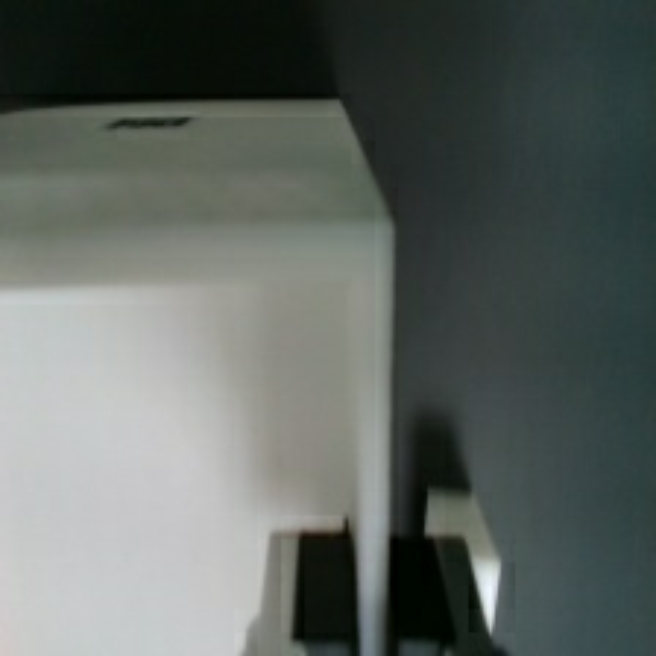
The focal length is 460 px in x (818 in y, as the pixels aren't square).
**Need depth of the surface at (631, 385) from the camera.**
About 19.9 centimetres

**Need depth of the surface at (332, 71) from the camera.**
About 17.0 centimetres

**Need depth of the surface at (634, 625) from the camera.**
About 22.2 centimetres

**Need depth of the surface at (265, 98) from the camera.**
About 17.1 centimetres

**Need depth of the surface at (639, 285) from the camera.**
About 19.1 centimetres

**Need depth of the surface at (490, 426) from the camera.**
About 20.0 centimetres

